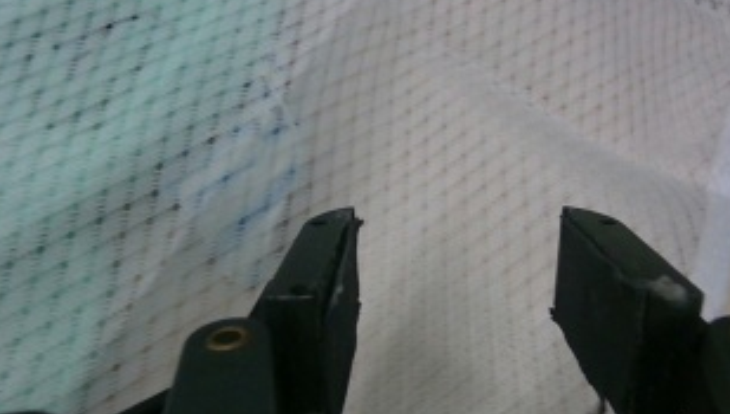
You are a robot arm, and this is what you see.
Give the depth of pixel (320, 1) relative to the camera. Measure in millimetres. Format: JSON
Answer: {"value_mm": 199}
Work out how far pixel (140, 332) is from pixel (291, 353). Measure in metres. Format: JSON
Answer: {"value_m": 0.093}
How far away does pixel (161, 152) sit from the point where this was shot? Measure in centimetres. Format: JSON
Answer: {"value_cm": 16.5}
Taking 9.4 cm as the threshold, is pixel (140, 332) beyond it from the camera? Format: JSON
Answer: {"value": true}
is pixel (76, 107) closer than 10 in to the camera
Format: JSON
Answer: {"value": true}
